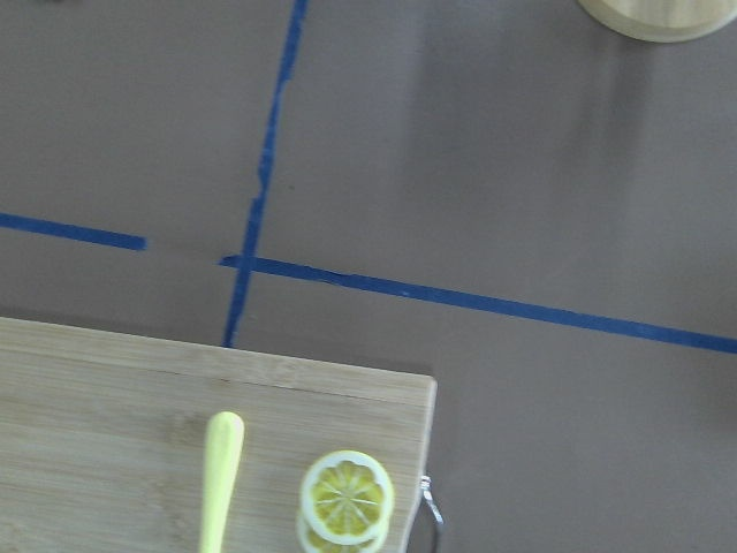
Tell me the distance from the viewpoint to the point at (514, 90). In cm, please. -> approx. 37.3 centimeters
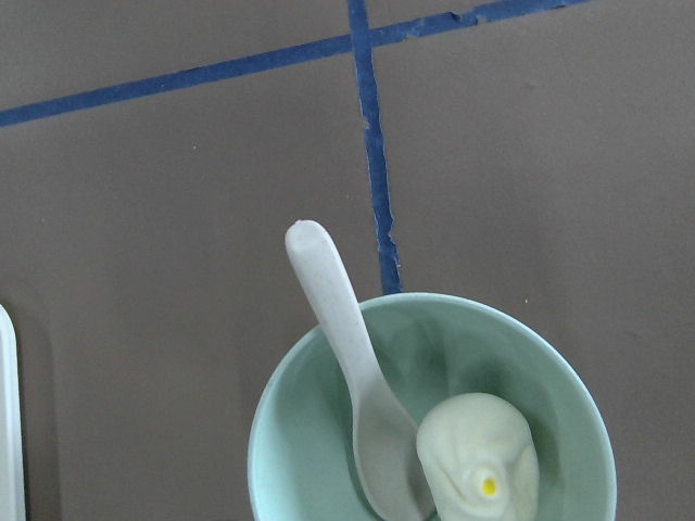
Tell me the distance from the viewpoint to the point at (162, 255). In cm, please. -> approx. 27.8 centimeters
